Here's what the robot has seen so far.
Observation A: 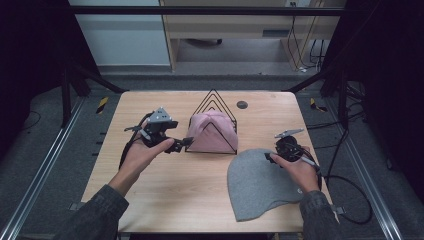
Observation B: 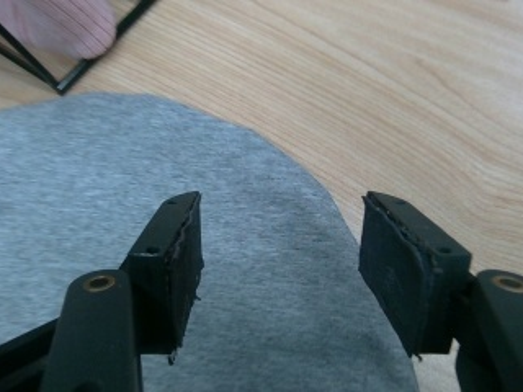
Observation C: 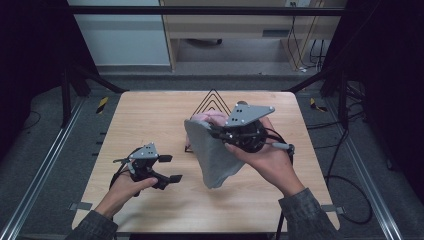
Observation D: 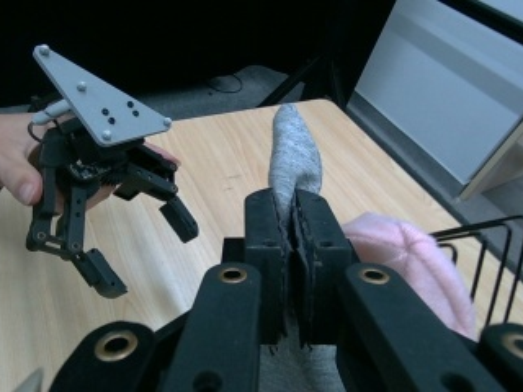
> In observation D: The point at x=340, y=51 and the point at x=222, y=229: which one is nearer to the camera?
The point at x=222, y=229, I think.
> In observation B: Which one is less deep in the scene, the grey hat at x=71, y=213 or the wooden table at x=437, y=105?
The grey hat is closer.
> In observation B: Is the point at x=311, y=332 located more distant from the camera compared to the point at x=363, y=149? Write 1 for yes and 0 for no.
0
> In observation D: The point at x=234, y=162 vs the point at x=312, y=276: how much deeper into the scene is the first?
Depth difference is 18.1 in.
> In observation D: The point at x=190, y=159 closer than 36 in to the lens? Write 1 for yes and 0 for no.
1
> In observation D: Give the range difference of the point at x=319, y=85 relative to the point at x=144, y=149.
I'd say 53.5 in.
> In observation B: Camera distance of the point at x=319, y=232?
I'd estimate 5.2 in.
